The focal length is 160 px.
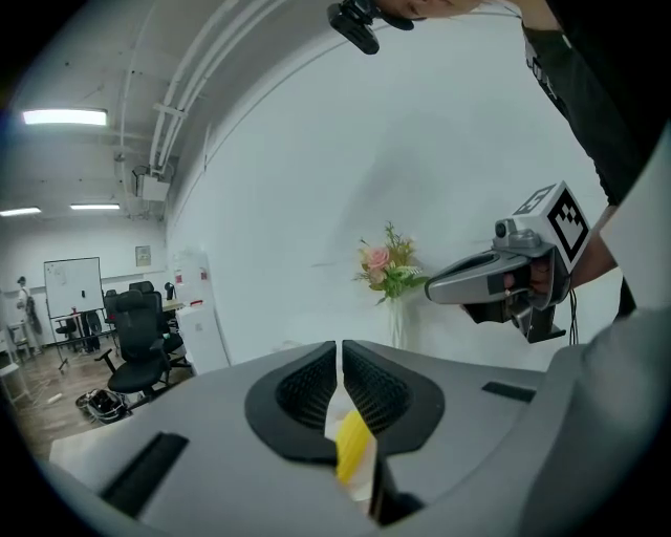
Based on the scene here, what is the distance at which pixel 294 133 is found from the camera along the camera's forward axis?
0.561 meters

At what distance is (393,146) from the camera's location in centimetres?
38.1

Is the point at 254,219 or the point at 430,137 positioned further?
the point at 254,219

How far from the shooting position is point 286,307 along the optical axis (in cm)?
64.6

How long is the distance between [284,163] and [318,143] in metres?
0.180

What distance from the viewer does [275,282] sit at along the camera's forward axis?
671 mm

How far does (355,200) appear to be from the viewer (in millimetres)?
455

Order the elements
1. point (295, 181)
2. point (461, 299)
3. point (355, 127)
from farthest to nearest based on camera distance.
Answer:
1. point (295, 181)
2. point (355, 127)
3. point (461, 299)

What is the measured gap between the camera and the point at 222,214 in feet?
3.034

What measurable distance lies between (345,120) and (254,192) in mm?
545

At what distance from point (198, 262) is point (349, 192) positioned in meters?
1.368

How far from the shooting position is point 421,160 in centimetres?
35.1

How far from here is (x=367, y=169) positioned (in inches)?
16.83

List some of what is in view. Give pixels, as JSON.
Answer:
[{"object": "corn cob", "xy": [354, 449]}]

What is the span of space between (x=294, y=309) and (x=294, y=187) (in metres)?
0.492

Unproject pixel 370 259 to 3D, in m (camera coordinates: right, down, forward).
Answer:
(0.066, -0.013, 0.302)

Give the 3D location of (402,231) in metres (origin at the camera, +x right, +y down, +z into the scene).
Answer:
(0.174, -0.094, 0.399)

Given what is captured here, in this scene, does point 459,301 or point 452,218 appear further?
point 452,218
